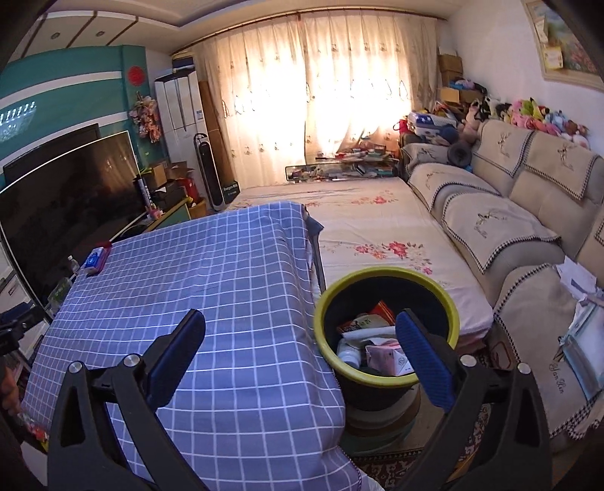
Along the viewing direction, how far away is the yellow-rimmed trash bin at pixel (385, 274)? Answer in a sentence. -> The camera is separated from the yellow-rimmed trash bin at pixel (385, 274) by 41.1 cm.
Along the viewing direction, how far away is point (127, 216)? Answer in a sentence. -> The camera is separated from point (127, 216) by 166.6 cm.
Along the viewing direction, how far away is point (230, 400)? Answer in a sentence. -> The camera is separated from point (230, 400) by 20.1 cm.
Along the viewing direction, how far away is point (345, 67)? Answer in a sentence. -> The camera is separated from point (345, 67) by 202.8 cm.
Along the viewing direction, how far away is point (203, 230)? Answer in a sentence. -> The camera is separated from point (203, 230) by 51.8 cm.
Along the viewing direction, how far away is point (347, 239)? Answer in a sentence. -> The camera is separated from point (347, 239) by 140.5 cm.
